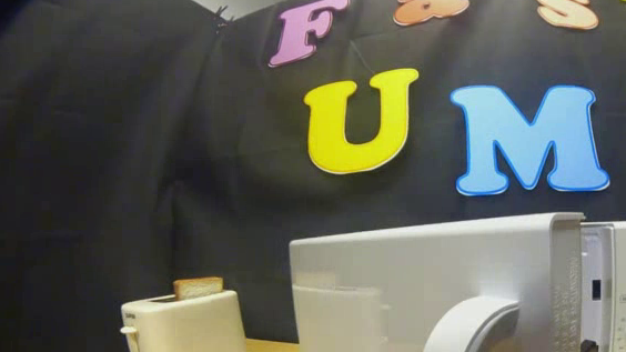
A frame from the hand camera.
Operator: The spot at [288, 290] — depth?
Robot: Roughly 83.6 cm from the viewpoint.
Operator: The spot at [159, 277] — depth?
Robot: Roughly 96.8 cm from the viewpoint.
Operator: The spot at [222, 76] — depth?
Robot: Roughly 120.9 cm from the viewpoint.
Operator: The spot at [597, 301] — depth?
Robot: Roughly 22.0 cm from the viewpoint.
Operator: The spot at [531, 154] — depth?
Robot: Roughly 67.1 cm from the viewpoint.
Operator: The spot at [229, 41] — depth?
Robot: Roughly 129.2 cm from the viewpoint.
